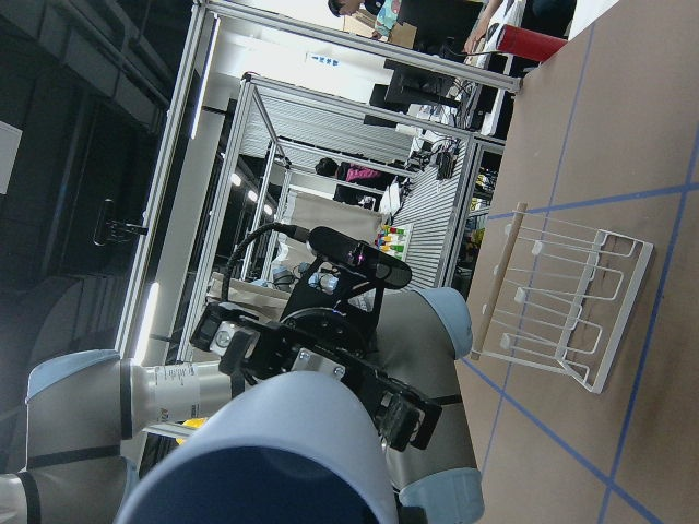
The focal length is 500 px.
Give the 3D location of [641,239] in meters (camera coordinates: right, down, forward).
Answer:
(0.415, -0.029, 0.716)

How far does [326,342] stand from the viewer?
1.211ft

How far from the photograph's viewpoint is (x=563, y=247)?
2.881 ft

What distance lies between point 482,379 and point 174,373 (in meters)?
0.762

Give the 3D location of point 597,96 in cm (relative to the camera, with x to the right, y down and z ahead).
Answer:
(46.9, -30.9, 95.0)

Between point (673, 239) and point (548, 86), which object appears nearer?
point (673, 239)

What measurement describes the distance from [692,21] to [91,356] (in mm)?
944

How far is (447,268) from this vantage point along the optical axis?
2.070m

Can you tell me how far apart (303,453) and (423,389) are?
393 mm

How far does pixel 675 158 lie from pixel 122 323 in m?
1.325

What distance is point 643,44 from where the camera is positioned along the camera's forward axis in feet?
2.725

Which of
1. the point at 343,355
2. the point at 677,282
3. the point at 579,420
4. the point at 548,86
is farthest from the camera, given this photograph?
the point at 548,86

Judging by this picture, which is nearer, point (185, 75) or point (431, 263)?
point (185, 75)

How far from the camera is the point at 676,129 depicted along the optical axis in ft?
2.275

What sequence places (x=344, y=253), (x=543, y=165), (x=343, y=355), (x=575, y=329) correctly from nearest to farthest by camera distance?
(x=343, y=355)
(x=344, y=253)
(x=575, y=329)
(x=543, y=165)

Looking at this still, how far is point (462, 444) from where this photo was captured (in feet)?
1.631

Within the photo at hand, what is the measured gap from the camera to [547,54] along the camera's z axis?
50.12 inches

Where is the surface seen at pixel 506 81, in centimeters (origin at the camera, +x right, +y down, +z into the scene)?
(43.7, -50.0, 140.7)

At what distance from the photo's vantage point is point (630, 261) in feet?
2.383

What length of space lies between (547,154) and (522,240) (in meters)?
0.199

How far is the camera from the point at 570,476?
755 mm

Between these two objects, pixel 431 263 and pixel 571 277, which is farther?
pixel 431 263

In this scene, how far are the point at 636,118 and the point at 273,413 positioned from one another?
0.858 meters
